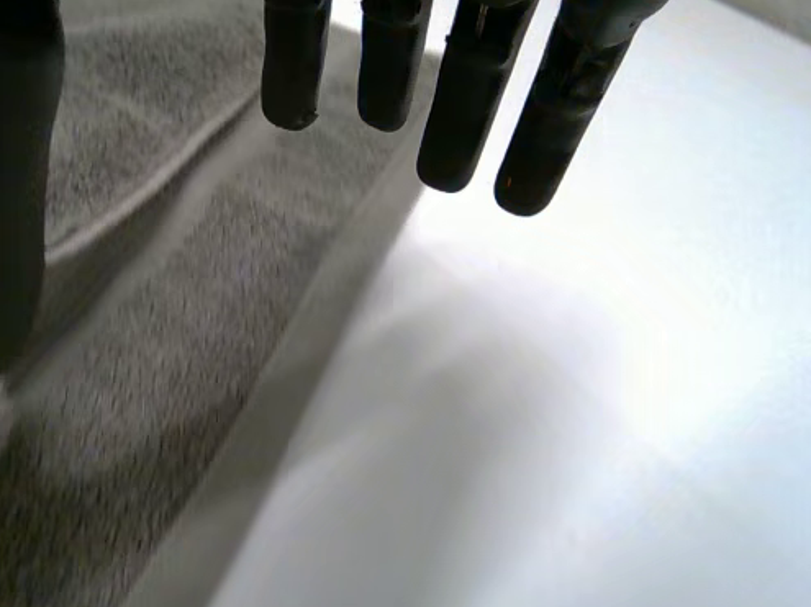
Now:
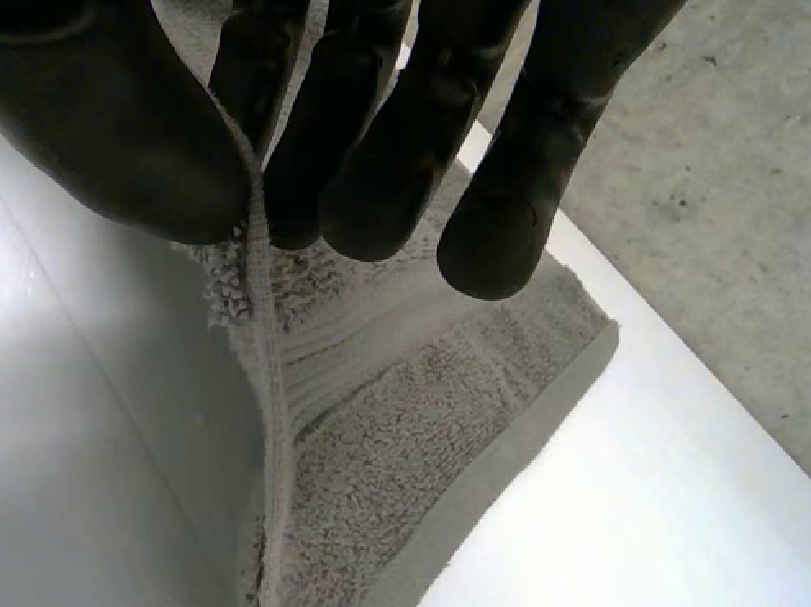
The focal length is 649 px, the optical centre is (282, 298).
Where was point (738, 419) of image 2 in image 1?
out of view
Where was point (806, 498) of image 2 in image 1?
out of view
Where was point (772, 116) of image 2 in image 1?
out of view
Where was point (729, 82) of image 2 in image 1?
out of view
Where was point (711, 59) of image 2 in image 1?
out of view
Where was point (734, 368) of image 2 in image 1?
out of view
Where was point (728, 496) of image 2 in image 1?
out of view
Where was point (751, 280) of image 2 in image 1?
out of view
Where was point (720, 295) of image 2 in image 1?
out of view
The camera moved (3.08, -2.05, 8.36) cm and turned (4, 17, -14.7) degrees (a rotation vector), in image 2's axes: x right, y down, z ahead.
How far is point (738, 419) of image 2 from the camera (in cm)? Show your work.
Match in image 1: out of view, so can't triangulate
Depth by eye ≈ 51.6 cm
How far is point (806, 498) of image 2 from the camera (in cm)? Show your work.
Match in image 1: out of view, so can't triangulate
Depth by eye ≈ 48.6 cm
